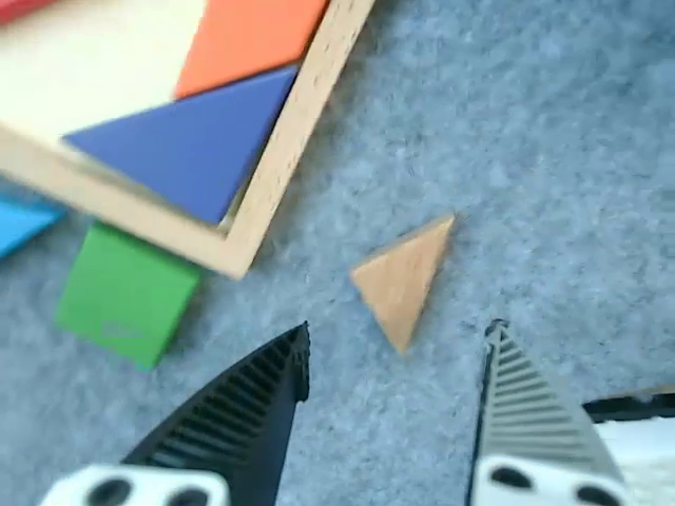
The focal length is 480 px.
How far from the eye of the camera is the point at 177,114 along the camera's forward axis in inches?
4.89

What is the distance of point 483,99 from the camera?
0.129 meters

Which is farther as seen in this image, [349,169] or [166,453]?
[349,169]

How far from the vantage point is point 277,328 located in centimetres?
15.9

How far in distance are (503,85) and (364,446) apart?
0.424ft

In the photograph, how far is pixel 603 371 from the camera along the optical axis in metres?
0.160

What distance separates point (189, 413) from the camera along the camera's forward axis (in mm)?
89

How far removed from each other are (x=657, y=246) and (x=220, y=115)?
131mm

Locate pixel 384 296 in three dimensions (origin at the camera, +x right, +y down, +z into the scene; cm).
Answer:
(1.4, 1.3, 14.3)

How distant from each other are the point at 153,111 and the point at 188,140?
0.036ft

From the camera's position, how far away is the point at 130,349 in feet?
0.500

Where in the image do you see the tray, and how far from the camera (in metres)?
(276, 170), 0.130 metres

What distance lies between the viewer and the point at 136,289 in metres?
0.145

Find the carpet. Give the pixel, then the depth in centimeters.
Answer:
(527, 138), 13.3 centimeters

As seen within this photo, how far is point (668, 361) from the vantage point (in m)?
0.157

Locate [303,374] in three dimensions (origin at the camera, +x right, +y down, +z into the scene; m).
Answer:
(-0.009, 0.030, 0.116)

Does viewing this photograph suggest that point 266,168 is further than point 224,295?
No

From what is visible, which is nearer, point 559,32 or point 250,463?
point 250,463

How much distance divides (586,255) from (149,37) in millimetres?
138
